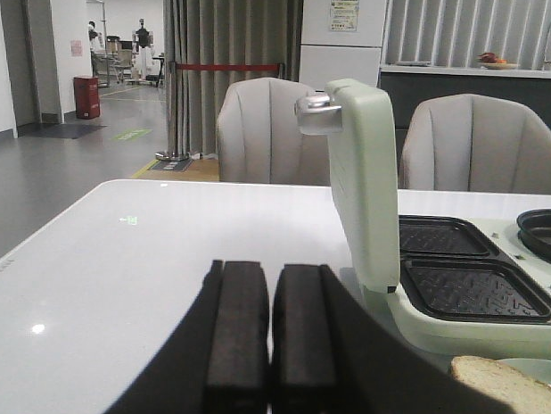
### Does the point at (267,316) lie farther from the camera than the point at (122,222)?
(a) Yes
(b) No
b

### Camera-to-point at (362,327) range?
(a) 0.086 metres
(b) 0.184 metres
a

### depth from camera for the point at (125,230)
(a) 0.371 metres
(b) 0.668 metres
b

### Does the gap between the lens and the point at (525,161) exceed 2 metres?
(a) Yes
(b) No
b

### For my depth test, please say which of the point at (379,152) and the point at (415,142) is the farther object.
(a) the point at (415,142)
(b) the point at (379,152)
a

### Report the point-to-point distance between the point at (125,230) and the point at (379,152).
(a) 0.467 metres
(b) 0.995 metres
a

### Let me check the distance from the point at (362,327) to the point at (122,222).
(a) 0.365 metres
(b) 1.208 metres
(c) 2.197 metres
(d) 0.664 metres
d

